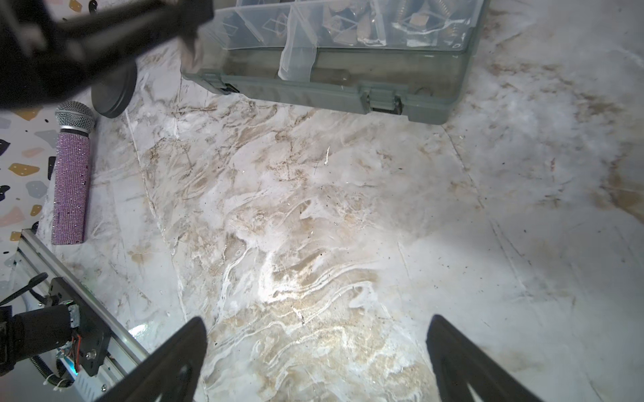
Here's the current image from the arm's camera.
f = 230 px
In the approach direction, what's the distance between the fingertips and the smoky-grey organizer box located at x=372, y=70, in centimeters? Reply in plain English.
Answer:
For the fingertips to be even with the smoky-grey organizer box located at x=372, y=70, the arm must advance 19.2 cm.
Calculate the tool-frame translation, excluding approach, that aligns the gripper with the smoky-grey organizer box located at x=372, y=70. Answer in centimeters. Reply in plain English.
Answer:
The alignment correction needed for the smoky-grey organizer box located at x=372, y=70 in the gripper's own frame is 5.3 cm right and 9.5 cm up.
